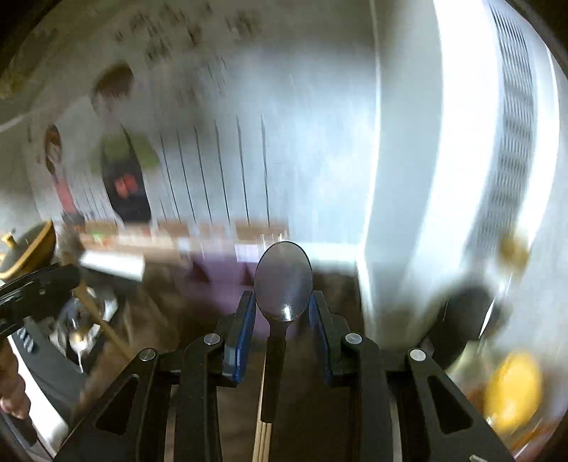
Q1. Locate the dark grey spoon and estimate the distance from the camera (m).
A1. (x=284, y=280), 0.13 meters

